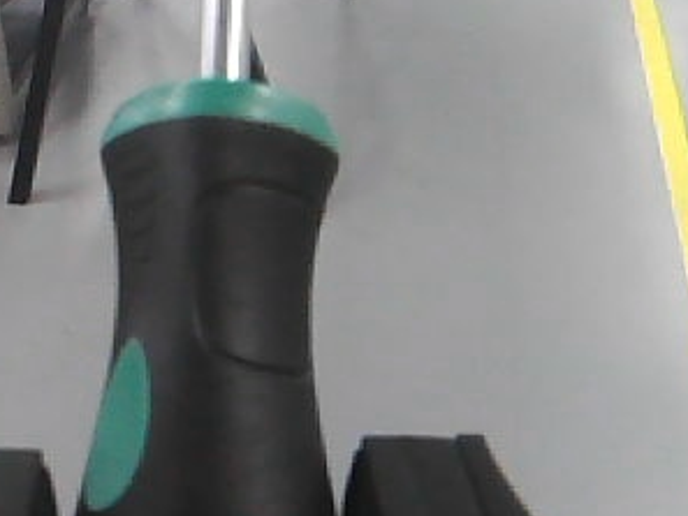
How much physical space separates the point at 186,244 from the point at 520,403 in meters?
1.619

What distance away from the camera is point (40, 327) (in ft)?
5.847

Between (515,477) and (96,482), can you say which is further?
(515,477)

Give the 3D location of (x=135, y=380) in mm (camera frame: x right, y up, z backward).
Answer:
(-19, -12, -106)

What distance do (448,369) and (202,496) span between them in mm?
1664

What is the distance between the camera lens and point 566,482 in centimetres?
157.8

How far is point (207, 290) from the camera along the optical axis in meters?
0.109

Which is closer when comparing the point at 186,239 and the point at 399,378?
the point at 186,239

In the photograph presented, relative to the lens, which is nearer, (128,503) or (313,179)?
(128,503)

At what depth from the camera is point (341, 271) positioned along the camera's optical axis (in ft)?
6.336

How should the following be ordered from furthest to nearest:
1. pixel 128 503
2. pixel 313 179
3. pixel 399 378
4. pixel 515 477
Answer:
pixel 399 378 > pixel 515 477 > pixel 313 179 > pixel 128 503

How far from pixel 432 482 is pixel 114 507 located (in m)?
0.028

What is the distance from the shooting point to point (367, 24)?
272.7 centimetres

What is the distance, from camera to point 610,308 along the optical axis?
188.6cm

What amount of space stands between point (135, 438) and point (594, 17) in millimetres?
2808

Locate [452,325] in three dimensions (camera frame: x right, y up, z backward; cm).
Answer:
(16.8, -10.5, -183.1)

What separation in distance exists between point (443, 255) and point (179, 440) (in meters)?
1.890

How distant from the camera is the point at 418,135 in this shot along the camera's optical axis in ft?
7.571

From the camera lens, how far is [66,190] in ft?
6.902

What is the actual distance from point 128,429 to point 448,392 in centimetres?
161.9

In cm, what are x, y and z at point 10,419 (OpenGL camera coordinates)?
(-48.0, -23.5, -161.3)

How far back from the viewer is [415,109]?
94.04 inches

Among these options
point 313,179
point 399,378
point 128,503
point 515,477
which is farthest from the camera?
point 399,378
